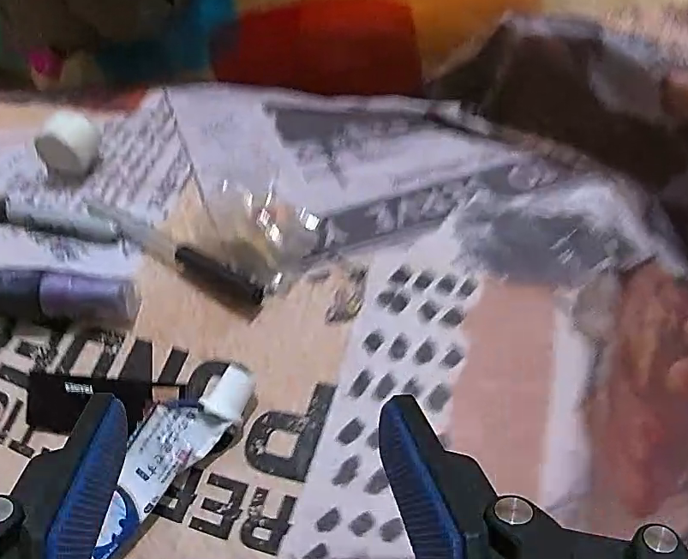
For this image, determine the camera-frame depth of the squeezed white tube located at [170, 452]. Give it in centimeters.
I'd estimate 17.9 cm.
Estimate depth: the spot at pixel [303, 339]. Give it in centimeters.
Roughly 22.0 cm from the viewpoint.
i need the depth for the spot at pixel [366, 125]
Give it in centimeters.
30.2 cm.
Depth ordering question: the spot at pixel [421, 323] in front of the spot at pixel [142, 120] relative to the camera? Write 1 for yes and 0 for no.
1
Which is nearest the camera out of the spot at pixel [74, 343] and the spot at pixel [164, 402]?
The spot at pixel [164, 402].
